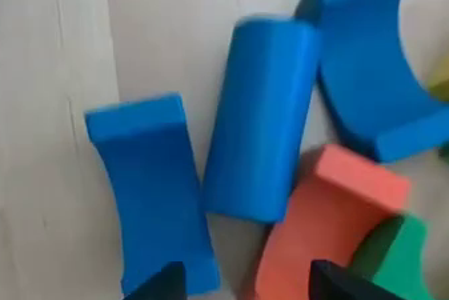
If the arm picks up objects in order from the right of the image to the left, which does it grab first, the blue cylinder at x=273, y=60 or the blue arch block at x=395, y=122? the blue arch block
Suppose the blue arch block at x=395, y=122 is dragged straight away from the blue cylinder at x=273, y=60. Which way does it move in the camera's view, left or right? right
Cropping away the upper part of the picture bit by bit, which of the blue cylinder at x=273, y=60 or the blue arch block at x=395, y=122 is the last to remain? the blue arch block
